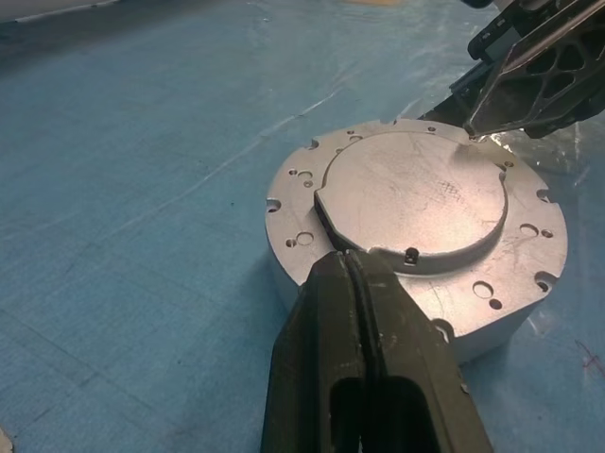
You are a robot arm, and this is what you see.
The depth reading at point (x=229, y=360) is 0.123 meters.
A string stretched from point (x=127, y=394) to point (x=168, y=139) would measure 0.163 meters.
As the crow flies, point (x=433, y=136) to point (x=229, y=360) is 0.108 meters.
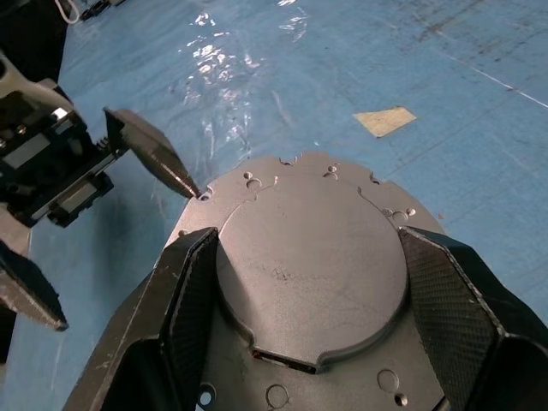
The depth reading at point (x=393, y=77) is 0.218 meters.
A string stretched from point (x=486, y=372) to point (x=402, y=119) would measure 0.160 meters.
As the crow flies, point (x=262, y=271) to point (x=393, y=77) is 0.182 meters.
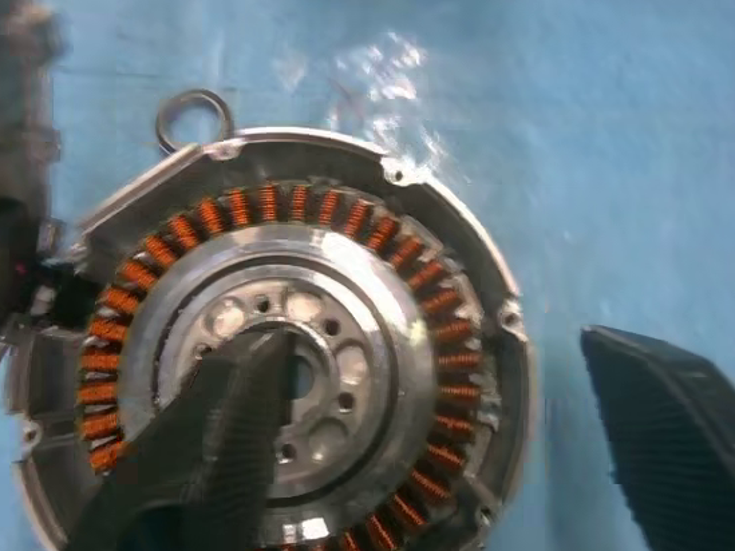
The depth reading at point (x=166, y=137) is 0.143 meters.
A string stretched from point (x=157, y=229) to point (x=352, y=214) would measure 0.042 meters.
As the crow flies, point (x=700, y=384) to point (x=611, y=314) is 0.056 meters.
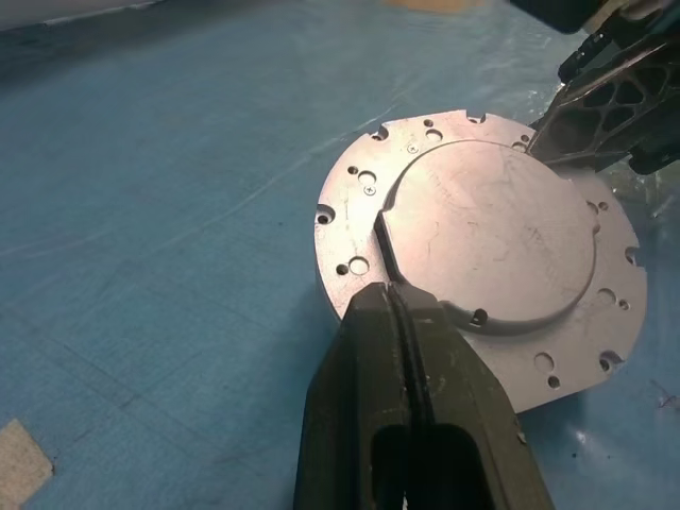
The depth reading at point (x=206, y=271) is 0.168 meters.
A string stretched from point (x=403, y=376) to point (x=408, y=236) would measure 0.049 meters.
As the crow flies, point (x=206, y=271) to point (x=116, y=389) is 0.057 meters.
